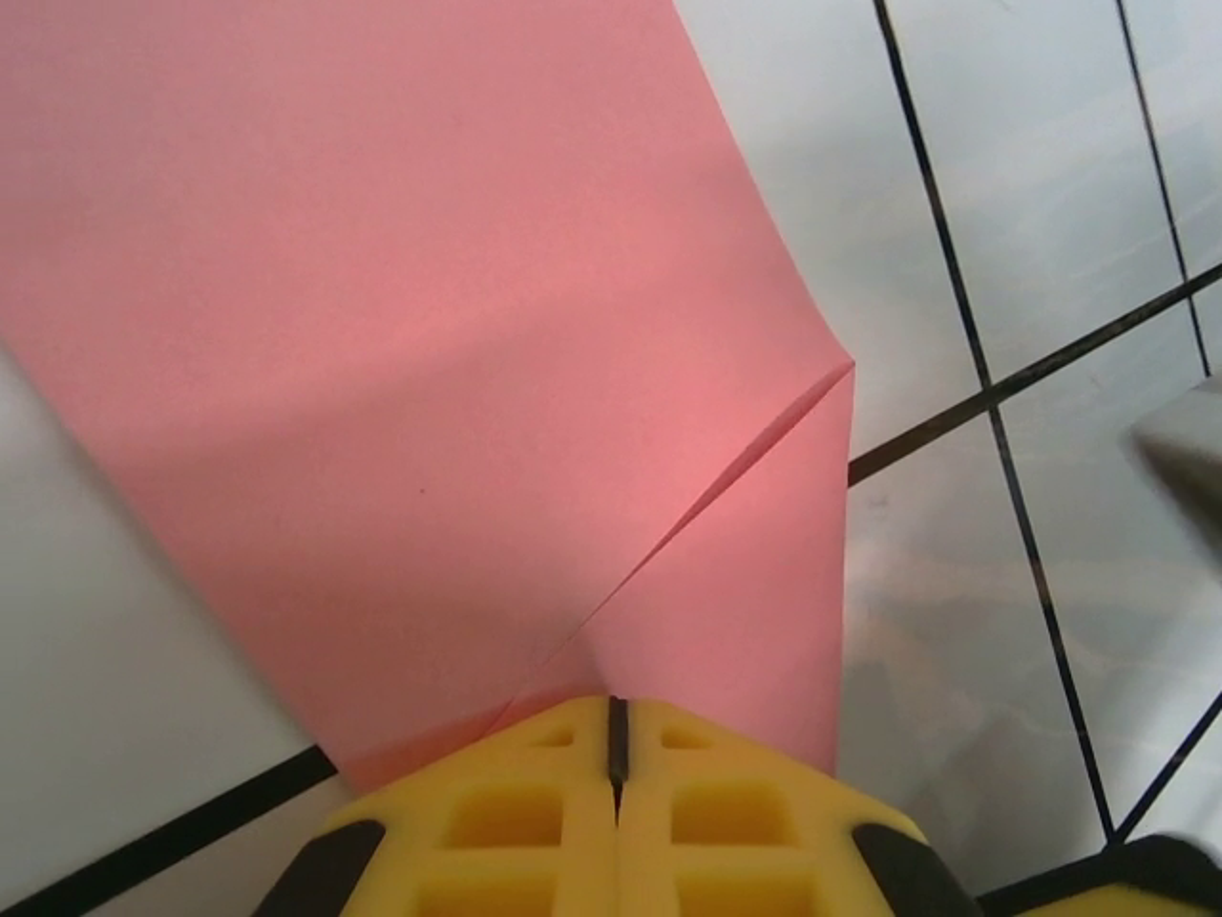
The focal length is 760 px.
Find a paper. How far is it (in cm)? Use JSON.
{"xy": [413, 304], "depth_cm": 8.8}
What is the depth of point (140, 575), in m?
0.072
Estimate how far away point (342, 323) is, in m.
0.084
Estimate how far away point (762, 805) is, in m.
0.071
